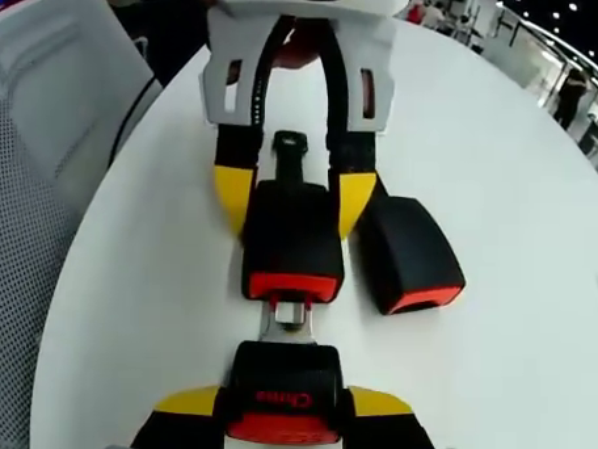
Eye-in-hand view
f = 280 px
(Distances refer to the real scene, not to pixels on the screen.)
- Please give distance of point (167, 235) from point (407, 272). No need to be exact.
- Roughly 15 centimeters in a straight line.
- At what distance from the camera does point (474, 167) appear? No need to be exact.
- About 27 centimeters.
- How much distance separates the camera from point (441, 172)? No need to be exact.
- Maybe 25 centimeters.
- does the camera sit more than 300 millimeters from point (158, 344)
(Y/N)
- N
